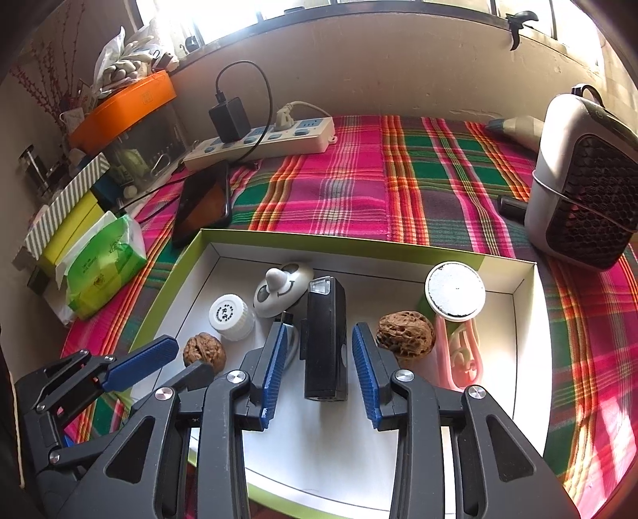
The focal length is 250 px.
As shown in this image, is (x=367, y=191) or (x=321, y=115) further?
(x=321, y=115)

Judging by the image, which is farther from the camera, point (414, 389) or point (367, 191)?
point (367, 191)

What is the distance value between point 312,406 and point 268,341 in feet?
0.17

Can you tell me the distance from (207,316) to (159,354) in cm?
5.3

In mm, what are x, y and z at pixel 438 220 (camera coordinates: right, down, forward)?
(101, -39, 184)

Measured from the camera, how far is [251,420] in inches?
2.55

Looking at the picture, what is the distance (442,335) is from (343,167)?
0.698 feet

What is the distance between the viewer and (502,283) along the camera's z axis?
4.89 inches

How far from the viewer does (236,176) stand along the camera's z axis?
0.994ft

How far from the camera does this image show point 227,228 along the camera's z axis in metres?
0.23

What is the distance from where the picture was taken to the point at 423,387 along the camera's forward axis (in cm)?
7.0

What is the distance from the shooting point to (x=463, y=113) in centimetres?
31.7

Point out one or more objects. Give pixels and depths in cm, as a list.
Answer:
- round white lid (455, 291): 11.0 cm

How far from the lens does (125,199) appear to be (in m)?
0.39

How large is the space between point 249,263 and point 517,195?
0.903 ft

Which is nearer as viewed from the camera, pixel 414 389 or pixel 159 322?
pixel 414 389

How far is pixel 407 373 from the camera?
0.08 metres

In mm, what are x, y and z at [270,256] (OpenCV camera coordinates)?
(-35, -8, 180)
